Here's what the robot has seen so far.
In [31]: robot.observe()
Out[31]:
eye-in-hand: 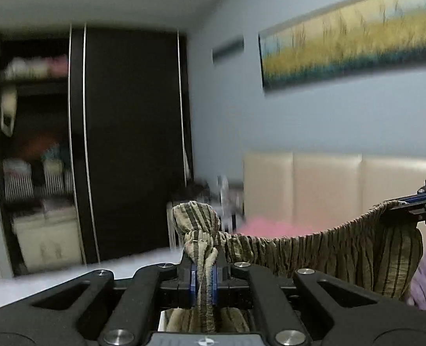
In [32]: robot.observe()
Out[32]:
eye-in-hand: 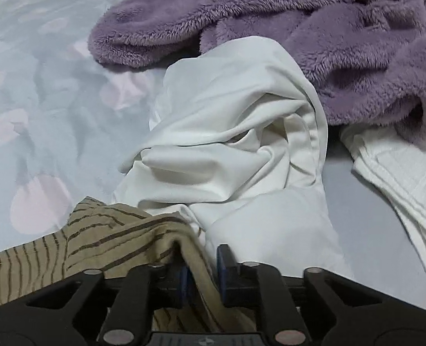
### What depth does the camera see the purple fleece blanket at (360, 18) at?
0.24 meters

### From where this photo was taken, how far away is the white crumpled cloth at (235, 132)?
0.19 meters

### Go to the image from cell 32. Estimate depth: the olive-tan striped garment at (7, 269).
0.17 meters

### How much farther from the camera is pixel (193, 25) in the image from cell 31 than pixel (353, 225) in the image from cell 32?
2.35 meters

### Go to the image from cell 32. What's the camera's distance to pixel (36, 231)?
0.22 meters

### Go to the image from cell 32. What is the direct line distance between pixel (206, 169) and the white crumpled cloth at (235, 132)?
0.03 meters

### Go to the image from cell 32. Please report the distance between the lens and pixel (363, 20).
0.24 meters

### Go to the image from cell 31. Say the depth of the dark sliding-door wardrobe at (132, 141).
2.45 meters

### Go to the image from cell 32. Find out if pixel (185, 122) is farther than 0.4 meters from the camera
no

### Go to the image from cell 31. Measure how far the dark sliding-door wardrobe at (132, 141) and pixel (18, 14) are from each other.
1.61 meters

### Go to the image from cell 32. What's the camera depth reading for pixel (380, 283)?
0.21 meters

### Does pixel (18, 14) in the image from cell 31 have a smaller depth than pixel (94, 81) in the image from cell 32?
no

